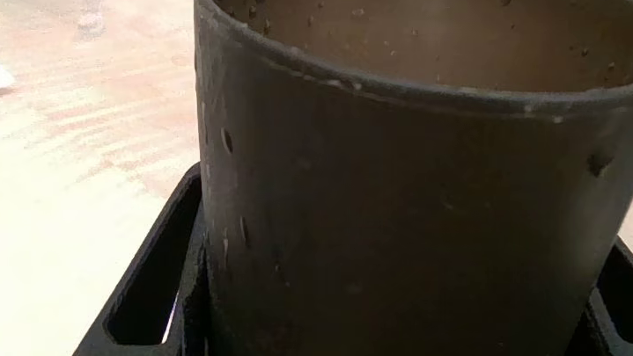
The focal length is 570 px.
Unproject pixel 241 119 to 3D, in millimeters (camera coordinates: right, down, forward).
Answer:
(-9, -7, 66)

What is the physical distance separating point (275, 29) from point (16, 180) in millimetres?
281

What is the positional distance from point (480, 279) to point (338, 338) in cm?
2.0

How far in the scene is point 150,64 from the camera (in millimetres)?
480

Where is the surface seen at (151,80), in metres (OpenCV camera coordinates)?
(-0.130, -0.077, 0.454)

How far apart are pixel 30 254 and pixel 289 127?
259 millimetres

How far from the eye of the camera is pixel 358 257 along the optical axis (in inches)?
2.61

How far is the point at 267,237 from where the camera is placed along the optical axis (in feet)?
0.237

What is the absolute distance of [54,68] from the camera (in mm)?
465

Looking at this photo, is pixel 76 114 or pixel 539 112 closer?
pixel 539 112

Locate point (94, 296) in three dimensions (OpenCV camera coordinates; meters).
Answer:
(-0.100, 0.054, 0.256)

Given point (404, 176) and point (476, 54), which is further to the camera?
point (476, 54)

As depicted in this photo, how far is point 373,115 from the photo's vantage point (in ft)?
0.183

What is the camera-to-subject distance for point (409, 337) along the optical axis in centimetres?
7.1

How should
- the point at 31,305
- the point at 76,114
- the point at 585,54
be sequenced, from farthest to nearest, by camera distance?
the point at 76,114, the point at 31,305, the point at 585,54

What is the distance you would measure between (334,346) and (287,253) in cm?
1.4

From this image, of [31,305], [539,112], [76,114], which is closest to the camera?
[539,112]

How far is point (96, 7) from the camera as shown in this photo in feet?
1.926

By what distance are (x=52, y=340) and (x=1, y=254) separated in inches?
2.67

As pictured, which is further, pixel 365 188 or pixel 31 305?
pixel 31 305

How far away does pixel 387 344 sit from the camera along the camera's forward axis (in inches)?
2.81

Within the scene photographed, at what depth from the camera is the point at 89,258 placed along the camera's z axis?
27.8cm
